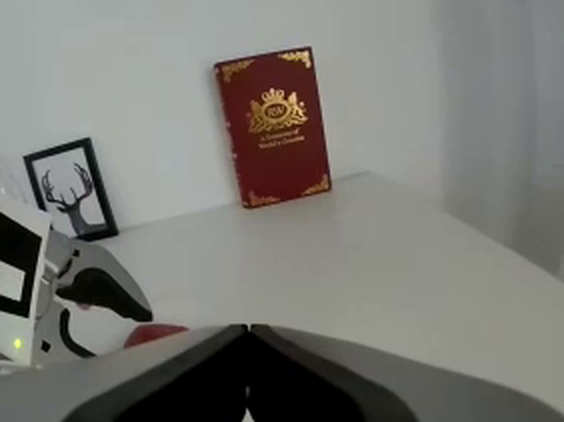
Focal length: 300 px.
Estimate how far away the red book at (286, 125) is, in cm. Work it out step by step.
Physical span ≈ 17.0 cm
Edges: (230, 136), (321, 119)
Span in pixels = √((321 − 230)² + (136 − 119)²) = 93 px
Distance from the camera = focal length × physical span ÷ span in pixels = 300 × 17.0 ÷ 93 = 54.8 cm
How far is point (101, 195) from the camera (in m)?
0.56
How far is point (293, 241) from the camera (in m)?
0.44
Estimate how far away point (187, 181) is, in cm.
59.0
